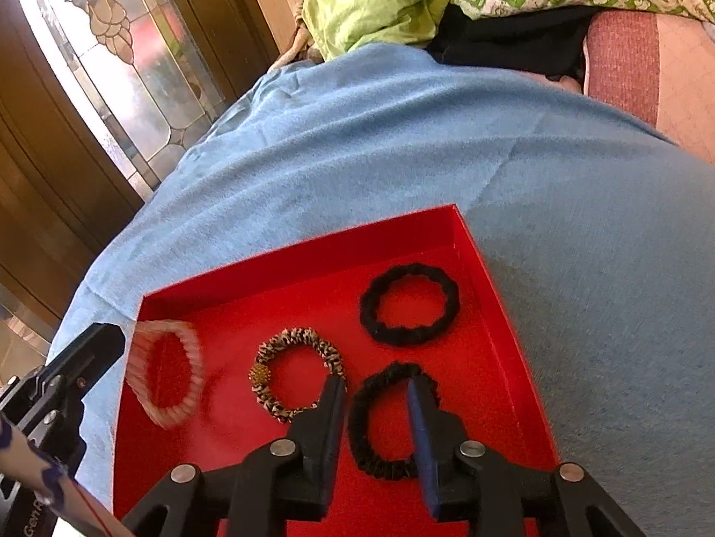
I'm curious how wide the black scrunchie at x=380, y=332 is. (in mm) It's about 58 mm across.
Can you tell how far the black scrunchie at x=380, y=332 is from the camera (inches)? 7.3 in, roughly.
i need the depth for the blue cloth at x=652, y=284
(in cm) About 16.5 cm.
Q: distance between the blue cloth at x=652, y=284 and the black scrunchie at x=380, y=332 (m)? My estimate is 0.189 m.
